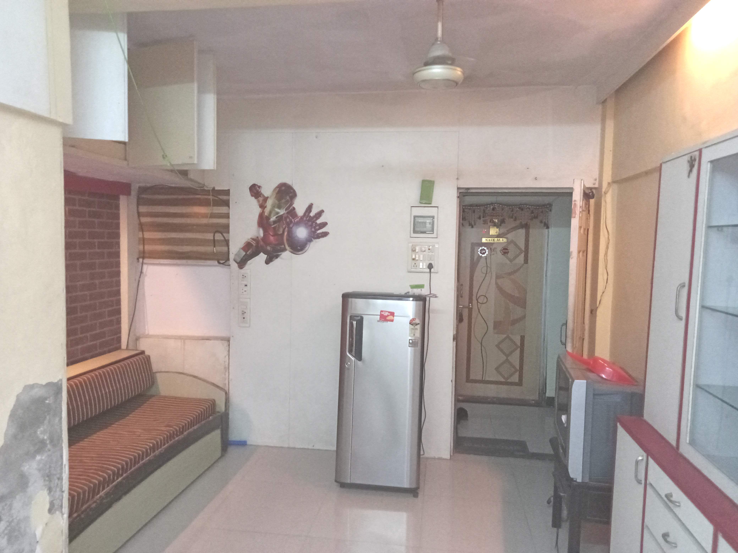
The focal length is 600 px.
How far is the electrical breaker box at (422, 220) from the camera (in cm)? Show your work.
Endpoints: (424, 205), (424, 237)
Actual size ≈ 23.3 cm
Apparent size = 237 - 205 = 32 px
Depth = focal length * actual size / apparent size = 600 * 23.3 / 32 = 436.9 cm
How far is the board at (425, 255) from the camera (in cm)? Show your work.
Endpoints: (408, 257), (438, 257)
Actual size ≈ 22.4 cm
Apparent size = 438 - 408 = 30 px
Depth = focal length * actual size / apparent size = 600 * 22.4 / 30 = 448.0 cm
